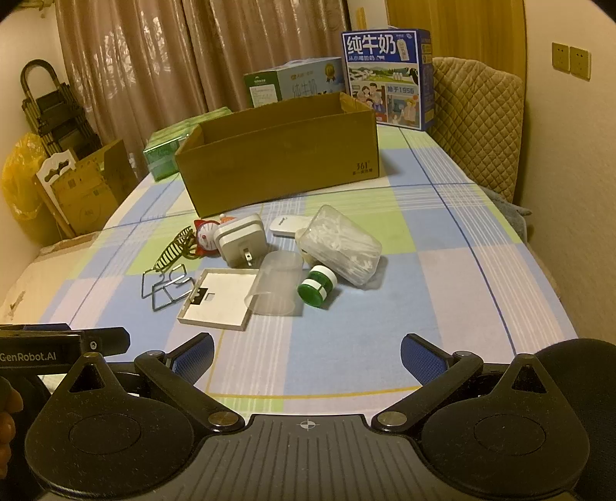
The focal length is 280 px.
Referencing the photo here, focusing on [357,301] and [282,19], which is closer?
[357,301]

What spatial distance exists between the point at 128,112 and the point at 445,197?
6.456 ft

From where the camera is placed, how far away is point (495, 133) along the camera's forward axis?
0.709m

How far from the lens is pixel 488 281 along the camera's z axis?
0.286 m

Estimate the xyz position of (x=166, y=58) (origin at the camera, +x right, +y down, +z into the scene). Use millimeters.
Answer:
(-847, -1252, 1235)

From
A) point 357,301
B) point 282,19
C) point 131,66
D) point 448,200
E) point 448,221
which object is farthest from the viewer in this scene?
point 131,66

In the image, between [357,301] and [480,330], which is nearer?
[480,330]

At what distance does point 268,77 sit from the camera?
1.886ft

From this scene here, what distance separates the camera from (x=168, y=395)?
0.064 metres

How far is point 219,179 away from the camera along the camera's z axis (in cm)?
45.1

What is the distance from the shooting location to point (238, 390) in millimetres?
245

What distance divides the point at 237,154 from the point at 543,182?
3.134 feet

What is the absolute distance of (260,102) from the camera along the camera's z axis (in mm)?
644

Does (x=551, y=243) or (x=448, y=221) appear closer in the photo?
(x=448, y=221)

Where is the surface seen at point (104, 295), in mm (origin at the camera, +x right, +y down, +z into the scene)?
(-328, 46, 380)

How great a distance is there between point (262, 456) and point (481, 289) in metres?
0.312

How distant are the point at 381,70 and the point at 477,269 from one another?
0.599 metres

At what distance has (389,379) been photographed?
23.2 centimetres

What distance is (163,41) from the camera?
3.779 ft

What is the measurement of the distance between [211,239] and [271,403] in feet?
0.793

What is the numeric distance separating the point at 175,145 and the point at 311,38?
1.138 metres

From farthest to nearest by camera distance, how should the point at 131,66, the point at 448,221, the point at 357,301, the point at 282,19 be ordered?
the point at 131,66 → the point at 282,19 → the point at 448,221 → the point at 357,301

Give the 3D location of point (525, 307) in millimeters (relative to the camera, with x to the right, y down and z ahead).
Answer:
(239, 45, 249)
